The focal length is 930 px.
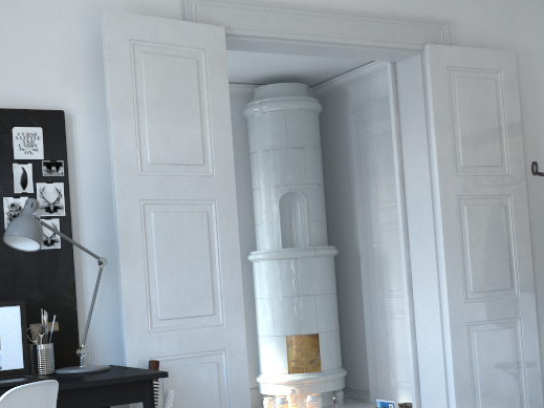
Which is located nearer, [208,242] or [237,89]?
[208,242]

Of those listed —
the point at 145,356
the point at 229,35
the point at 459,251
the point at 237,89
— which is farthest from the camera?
the point at 237,89

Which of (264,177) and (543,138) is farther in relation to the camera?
(264,177)

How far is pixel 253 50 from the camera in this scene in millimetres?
5019

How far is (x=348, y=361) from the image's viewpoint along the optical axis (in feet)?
26.9

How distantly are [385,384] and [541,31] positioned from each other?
10.6 feet

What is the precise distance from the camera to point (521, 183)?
18.1 ft

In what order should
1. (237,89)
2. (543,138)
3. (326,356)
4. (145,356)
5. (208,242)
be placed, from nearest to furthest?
1. (145,356)
2. (208,242)
3. (543,138)
4. (326,356)
5. (237,89)

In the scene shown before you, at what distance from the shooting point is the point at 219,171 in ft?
14.8

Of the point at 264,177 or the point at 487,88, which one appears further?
the point at 264,177

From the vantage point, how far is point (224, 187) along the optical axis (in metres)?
4.53

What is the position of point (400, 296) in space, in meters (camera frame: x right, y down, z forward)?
(1.04, 0.74, 7.44)

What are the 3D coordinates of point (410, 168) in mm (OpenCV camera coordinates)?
(808, -207, 5432)

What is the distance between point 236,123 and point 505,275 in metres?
3.45

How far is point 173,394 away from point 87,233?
86 centimetres

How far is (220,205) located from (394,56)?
60.3 inches

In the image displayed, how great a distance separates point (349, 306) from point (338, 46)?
3583 millimetres

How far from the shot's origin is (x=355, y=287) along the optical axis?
318 inches

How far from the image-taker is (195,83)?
4495 mm

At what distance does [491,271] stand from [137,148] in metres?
2.24

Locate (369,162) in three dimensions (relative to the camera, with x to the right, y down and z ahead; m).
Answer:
(0.82, -0.35, 7.79)

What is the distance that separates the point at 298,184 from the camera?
7.74 metres

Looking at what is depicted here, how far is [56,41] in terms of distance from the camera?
14.1 feet
